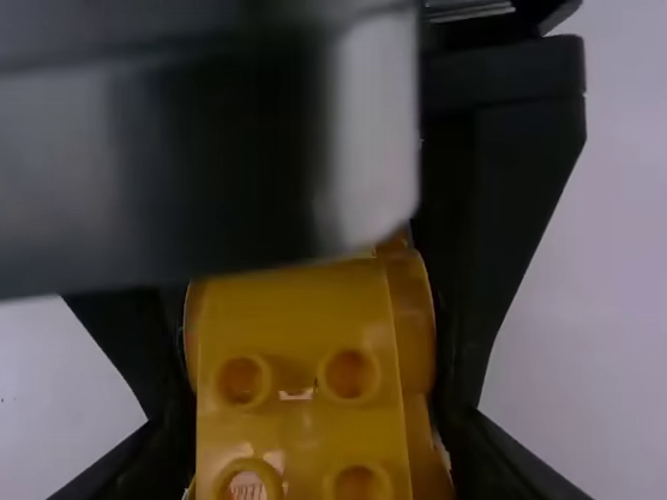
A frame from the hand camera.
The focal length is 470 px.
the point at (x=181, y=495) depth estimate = 0.088 m.
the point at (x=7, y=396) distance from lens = 0.131 m.
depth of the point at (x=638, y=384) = 0.124 m.
